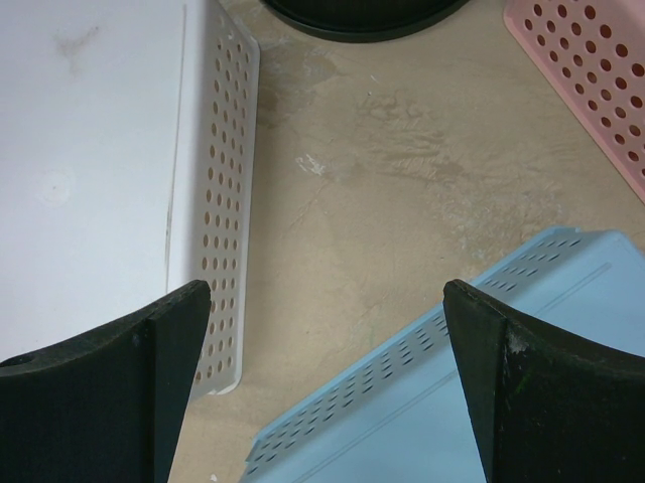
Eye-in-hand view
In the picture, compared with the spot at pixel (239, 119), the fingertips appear lower.
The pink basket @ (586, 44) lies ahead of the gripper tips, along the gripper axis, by 17.4 centimetres.
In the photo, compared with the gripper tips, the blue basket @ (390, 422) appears lower.
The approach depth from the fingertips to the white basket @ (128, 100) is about 14.4 centimetres.
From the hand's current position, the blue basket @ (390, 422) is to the right.
